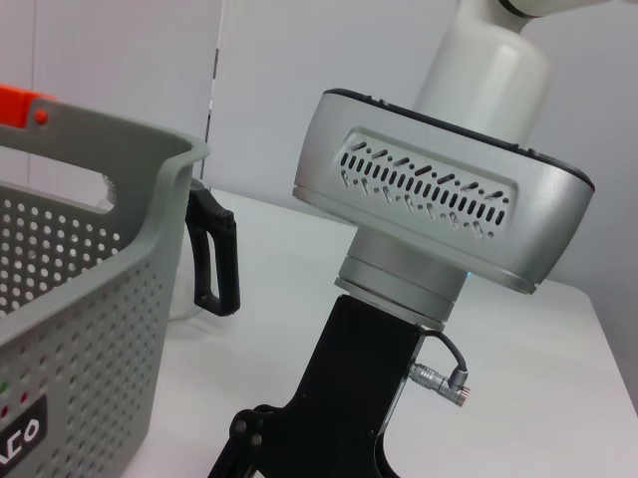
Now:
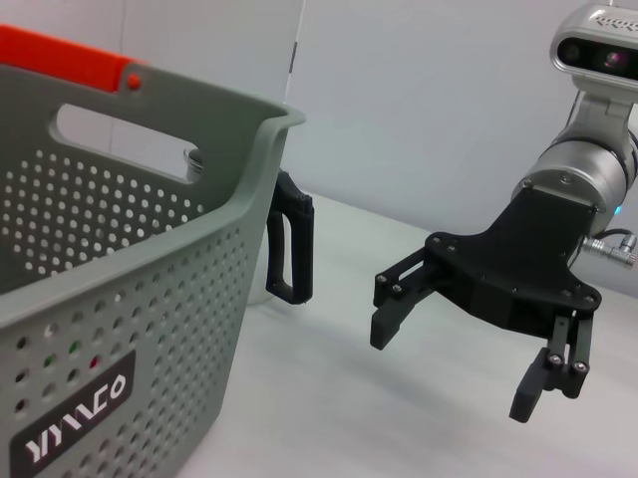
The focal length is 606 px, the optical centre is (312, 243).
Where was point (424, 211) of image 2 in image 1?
hidden
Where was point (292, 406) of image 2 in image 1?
[221, 418]
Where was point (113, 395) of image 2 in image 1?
[27, 439]
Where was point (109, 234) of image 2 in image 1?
[27, 265]
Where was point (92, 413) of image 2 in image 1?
[7, 458]
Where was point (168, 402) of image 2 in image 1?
[88, 435]
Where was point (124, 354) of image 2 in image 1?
[34, 400]
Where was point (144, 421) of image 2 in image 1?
[63, 456]
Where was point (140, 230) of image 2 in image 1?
[57, 260]
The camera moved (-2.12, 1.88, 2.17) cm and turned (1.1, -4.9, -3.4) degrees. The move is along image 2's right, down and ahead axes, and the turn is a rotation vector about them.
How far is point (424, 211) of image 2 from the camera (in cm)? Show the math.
Same point in image 1: hidden, so can't triangulate
Depth by eye ≈ 89.3 cm
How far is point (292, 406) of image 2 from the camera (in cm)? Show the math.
Same point in image 1: (221, 418)
Lens distortion: small
With the camera's turn undone = (221, 418) rotated by (-1.1, 4.9, 3.4) degrees = (263, 425)
Shift in x = 263 - 292 = -29 px
Pixels from centre = 263 - 312 = -49 px
Depth = (focal length × move right - pixels from centre × move ahead) / shift = (606 × (-2.12) - (-49) × 2.17) / (-29) = (-1284.72 - (-106.33)) / (-29) = -1178.39 / (-29) = 40.6 cm
